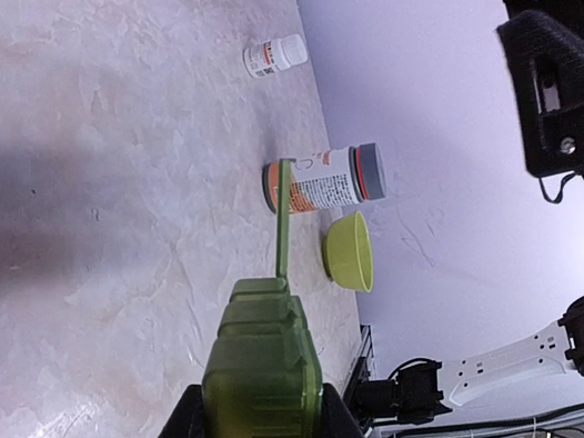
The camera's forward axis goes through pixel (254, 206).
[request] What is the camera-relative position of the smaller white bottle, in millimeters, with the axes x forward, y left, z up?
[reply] [367, -19, 148]
